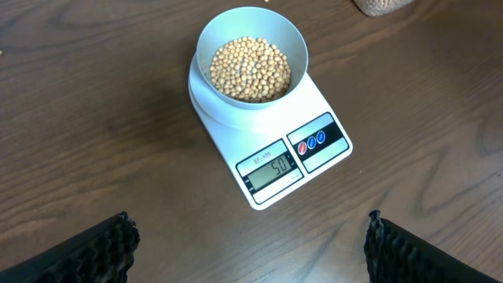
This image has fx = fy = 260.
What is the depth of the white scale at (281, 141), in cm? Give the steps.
Real span ≈ 15.0 cm
Edges: (214, 142), (313, 82)
Span in the image = √((313 - 214)² + (142 - 82)²) = 116 px
Distance from the camera = focal length · real span / span in the image = 260 · 15.0 / 116 = 33.6 cm
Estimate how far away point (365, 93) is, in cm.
36.6
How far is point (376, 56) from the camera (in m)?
0.385
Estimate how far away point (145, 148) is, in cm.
31.5
